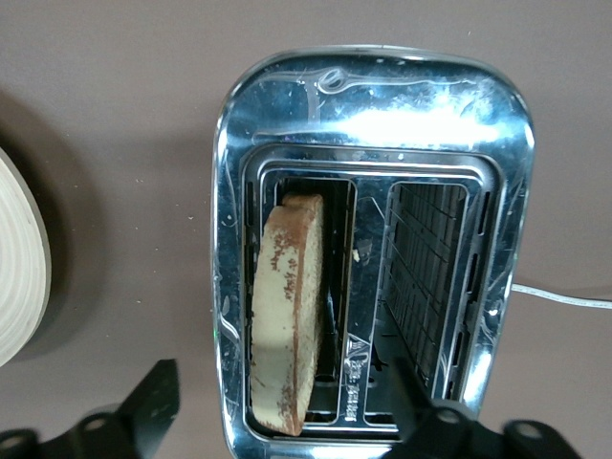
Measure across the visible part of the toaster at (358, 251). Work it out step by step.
Actual size ≈ 15.0 cm
Edge pixels: (211, 251), (516, 251)
Apparent size = 516 - 211 = 305 px
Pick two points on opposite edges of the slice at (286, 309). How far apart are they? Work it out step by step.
Actual size ≈ 10.5 cm
Edge pixels: (283, 432), (290, 195)
Apparent size = √((290 - 283)² + (432 - 195)²) = 237 px
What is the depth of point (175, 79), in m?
0.32
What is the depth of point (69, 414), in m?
0.42
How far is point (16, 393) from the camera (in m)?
0.42
